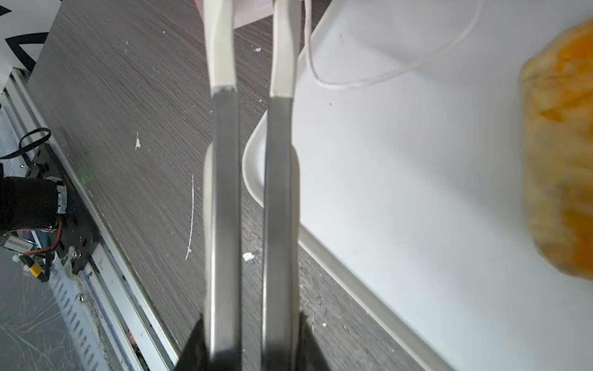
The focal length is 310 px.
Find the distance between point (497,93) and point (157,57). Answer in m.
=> 0.327 metres
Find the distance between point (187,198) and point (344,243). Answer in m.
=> 0.161 metres
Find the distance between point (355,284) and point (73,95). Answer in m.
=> 0.447 metres
